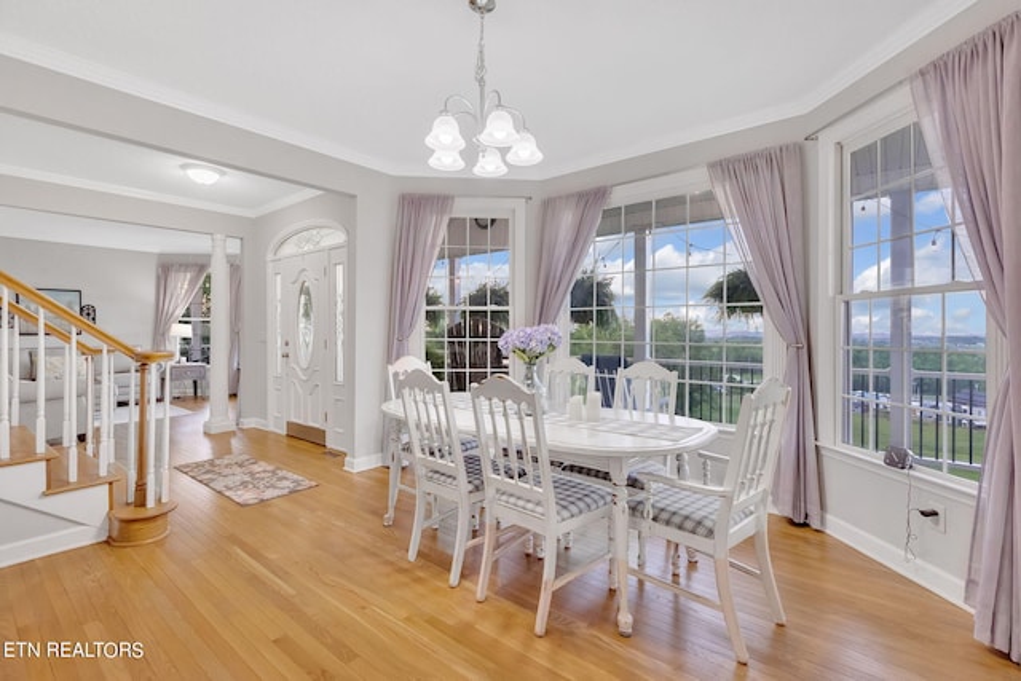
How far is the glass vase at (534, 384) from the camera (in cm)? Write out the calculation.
Edges: (528, 363), (544, 412)
Real size ≈ 30.2 cm
Size in the image = √((544 - 528)² + (412 - 363)²) = 52 px
Focal length ≈ 490 px
Depth = focal length · real size / size in the image = 490 · 30.2 / 52 = 284.6 cm
